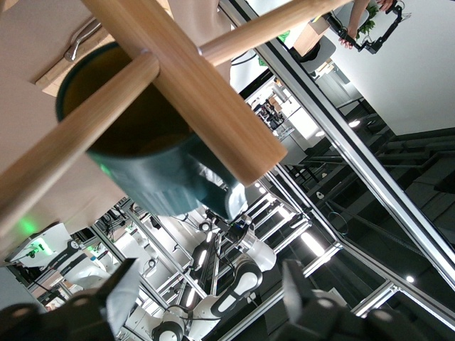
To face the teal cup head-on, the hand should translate 2.7cm to the left and 7.5cm up.
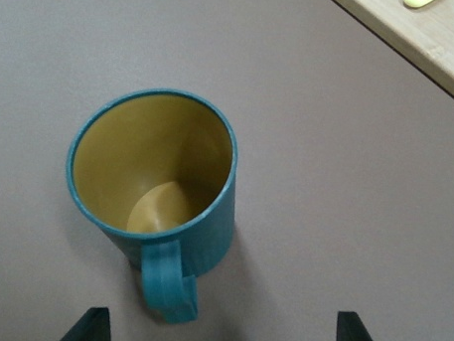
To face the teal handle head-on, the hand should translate 2.4cm to the left and 1.6cm up.
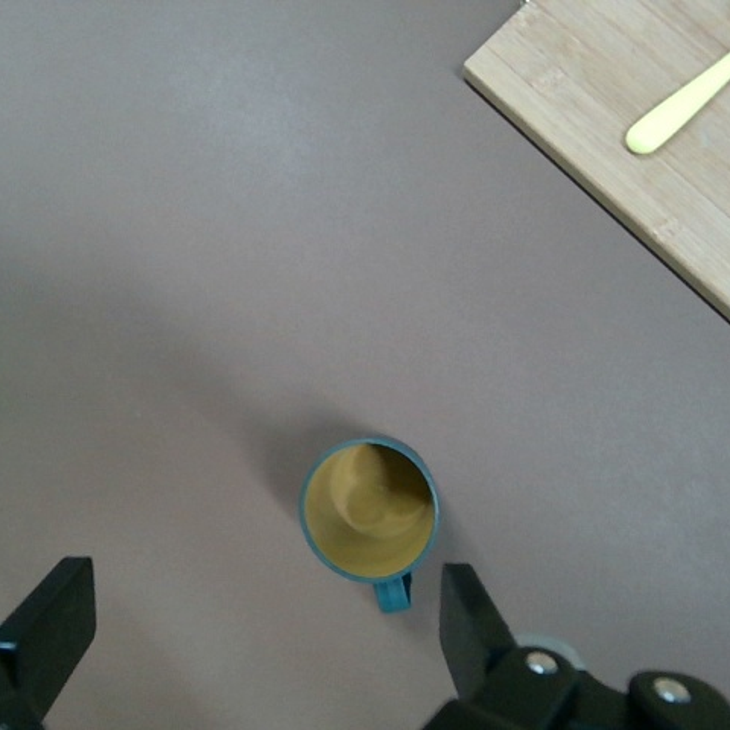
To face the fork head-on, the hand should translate 24.8cm to the right and 20.9cm up.
